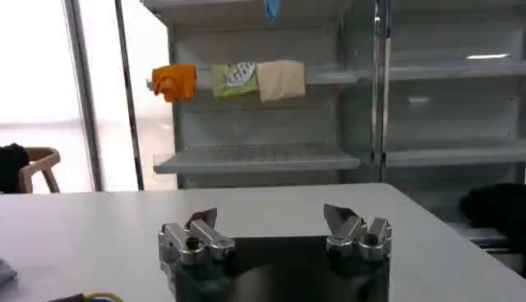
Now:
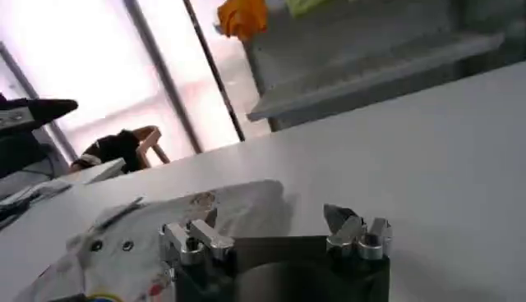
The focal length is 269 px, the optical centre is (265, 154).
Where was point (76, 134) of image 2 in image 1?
out of view
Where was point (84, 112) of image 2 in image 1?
out of view
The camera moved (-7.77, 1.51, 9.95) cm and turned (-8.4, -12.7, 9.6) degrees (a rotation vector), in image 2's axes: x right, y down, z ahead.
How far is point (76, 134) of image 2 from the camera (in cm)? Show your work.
Match in image 1: out of view, so can't triangulate
Estimated depth ≈ 215.6 cm
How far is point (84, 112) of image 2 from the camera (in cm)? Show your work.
Match in image 1: out of view, so can't triangulate
Estimated depth ≈ 206.0 cm
